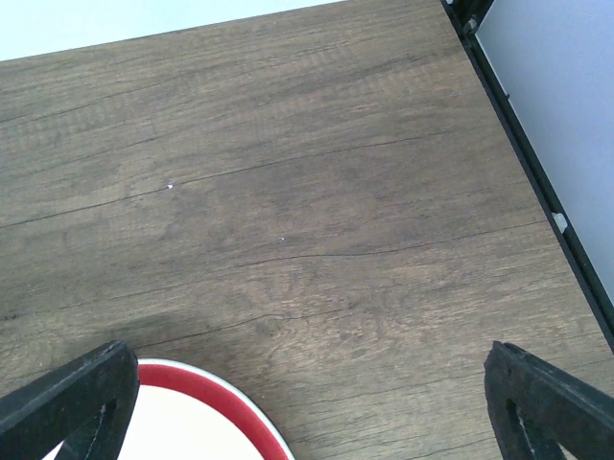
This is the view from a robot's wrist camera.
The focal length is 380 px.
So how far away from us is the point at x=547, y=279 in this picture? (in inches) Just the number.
11.6

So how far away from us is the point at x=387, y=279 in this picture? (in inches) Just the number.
11.5

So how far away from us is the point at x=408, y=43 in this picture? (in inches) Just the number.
14.4

